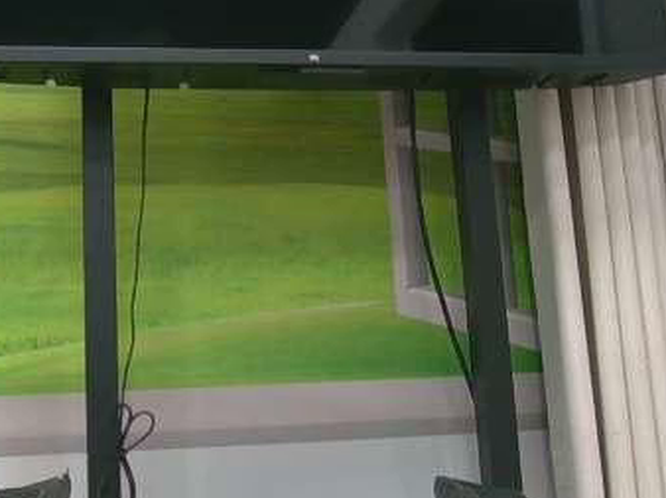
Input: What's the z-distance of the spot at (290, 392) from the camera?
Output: The depth is 1.101 metres.
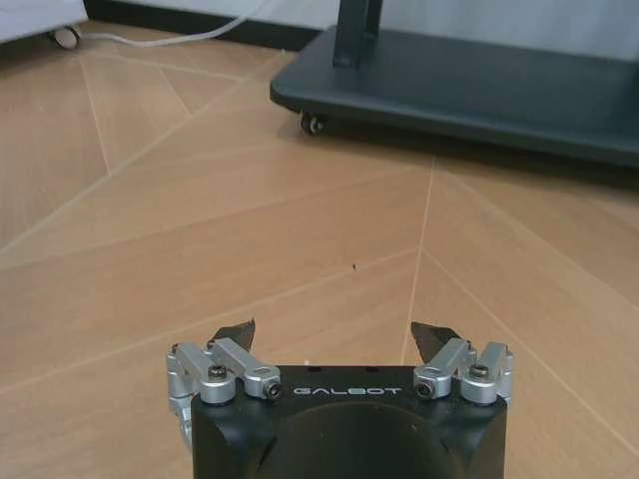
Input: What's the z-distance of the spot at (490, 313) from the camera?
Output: The depth is 0.359 metres.
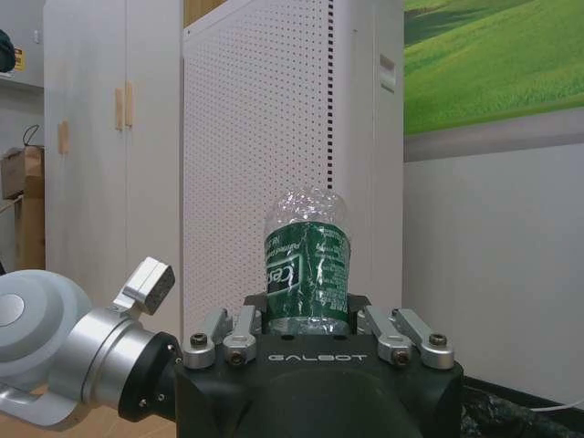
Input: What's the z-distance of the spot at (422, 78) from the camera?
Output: The depth is 1.085 metres.
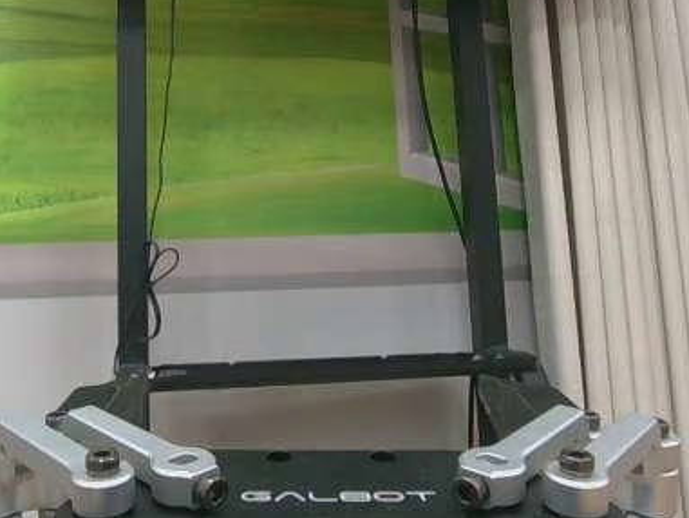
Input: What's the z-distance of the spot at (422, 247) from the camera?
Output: The depth is 1.176 metres.
